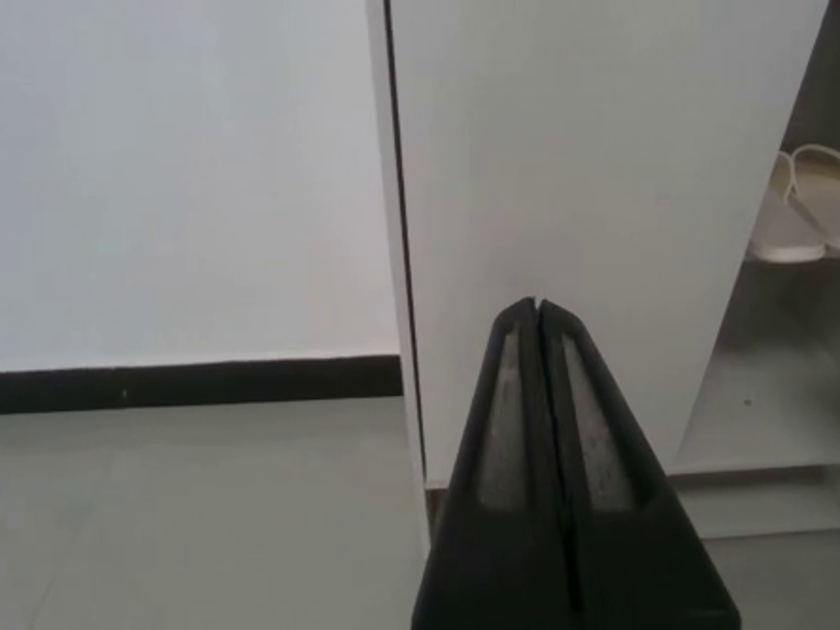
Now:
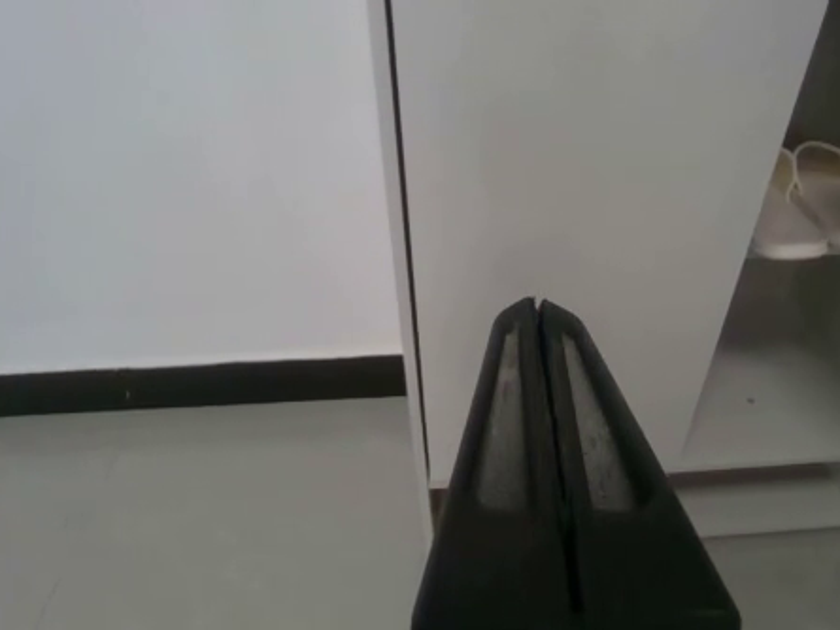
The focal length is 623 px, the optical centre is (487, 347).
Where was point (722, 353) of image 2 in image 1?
[719, 355]
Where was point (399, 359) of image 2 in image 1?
[396, 359]
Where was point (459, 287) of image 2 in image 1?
[456, 286]
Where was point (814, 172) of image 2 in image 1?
[812, 175]
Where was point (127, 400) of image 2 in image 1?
[123, 399]
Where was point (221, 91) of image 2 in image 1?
[220, 89]
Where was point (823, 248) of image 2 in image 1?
[821, 251]
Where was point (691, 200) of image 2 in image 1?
[689, 201]
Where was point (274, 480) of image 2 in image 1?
[270, 479]
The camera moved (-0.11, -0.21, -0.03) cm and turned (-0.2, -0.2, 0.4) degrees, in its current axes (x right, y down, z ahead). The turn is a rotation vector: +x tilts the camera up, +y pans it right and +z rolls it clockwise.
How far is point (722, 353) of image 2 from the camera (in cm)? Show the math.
Match in image 1: (719, 355)
Lens distortion: small
Corrected for the turn = (719, 355) rotated by (0.2, 0.2, -0.4) degrees = (722, 351)
Shift in y = 351 - 353 = -2 px, too small to triangulate
Estimated depth ≈ 81.0 cm
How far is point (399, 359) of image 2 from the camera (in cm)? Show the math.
Match in image 1: (396, 359)
Lens distortion: small
Corrected for the turn = (396, 359) rotated by (0.2, 0.2, -0.4) degrees = (398, 357)
Shift in y = 357 - 359 = -2 px, too small to triangulate
Estimated depth ≈ 89.8 cm
